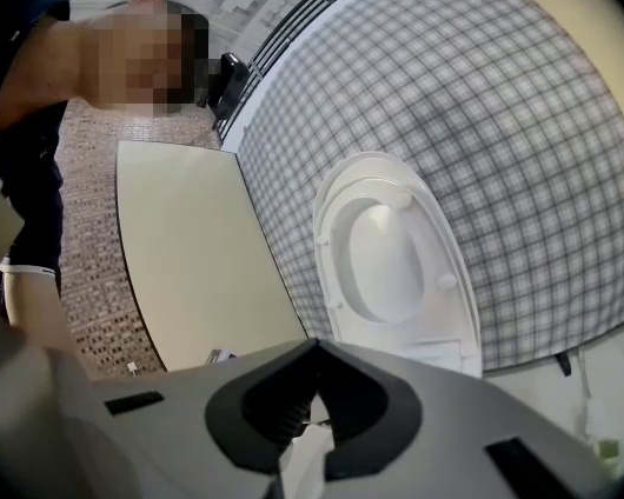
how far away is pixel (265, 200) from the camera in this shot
Estimated at 44.5 in.
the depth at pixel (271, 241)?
47.6 in or so.
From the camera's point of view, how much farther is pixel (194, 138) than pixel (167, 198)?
Around 68.1 in deeper.
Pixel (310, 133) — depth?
The depth is 29.1 in.
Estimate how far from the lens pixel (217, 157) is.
45.1 in.
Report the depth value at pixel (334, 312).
Estimated at 20.1 in.
